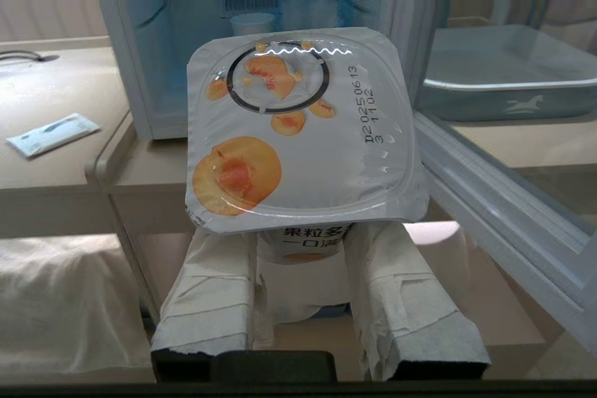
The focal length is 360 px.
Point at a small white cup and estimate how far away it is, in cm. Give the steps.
Pixel: (256, 22)
Edges: (231, 25), (273, 21)
Apparent size = sqrt((273 - 231)^2 + (25 - 21)^2) = 42 px
True size: about 6.6 cm
Distance = focal length * true size / apparent size = 360 * 6.6 / 42 = 56.6 cm
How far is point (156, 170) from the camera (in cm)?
50.9
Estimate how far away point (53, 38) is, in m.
1.025
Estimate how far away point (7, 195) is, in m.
0.498
